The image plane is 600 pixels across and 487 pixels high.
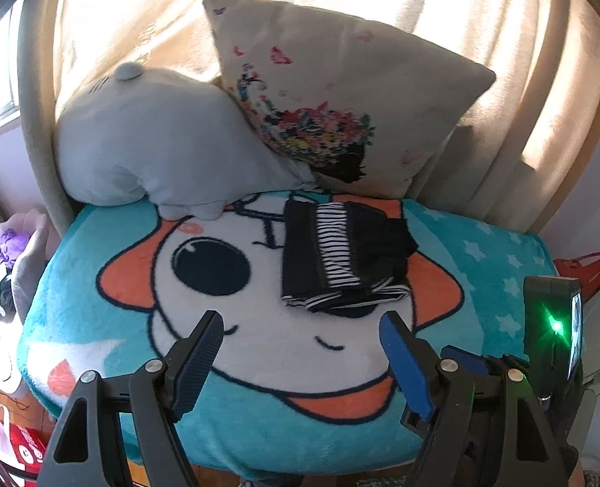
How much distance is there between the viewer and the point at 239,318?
0.262 m

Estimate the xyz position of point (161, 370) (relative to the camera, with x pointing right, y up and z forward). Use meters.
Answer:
(-0.048, -0.044, 0.069)

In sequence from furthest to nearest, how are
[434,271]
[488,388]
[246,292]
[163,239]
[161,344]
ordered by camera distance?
1. [434,271]
2. [163,239]
3. [246,292]
4. [161,344]
5. [488,388]

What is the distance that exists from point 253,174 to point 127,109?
211 millimetres

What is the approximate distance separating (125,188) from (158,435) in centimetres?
37.0

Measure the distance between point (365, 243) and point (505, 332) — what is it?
0.949ft

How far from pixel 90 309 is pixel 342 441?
321 mm

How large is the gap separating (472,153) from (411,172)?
0.160m

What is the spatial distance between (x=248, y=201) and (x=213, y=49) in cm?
26.6

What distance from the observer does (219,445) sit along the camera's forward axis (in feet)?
0.554

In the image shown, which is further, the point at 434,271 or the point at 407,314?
the point at 434,271

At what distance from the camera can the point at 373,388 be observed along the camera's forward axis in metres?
0.227

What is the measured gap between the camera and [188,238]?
12.75 inches

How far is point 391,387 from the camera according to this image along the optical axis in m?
0.229

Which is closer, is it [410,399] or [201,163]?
[410,399]

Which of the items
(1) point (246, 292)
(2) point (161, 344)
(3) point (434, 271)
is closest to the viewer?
(2) point (161, 344)

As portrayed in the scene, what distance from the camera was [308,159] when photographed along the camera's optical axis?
1.177ft

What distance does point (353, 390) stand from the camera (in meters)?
0.224

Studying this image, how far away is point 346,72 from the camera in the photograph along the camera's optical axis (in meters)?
0.228

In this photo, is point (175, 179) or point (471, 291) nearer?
point (175, 179)

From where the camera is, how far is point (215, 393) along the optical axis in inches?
8.01

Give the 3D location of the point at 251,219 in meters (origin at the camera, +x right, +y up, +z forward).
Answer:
(-0.071, 0.035, 0.363)

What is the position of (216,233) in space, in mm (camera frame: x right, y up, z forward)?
(-117, 14, 338)
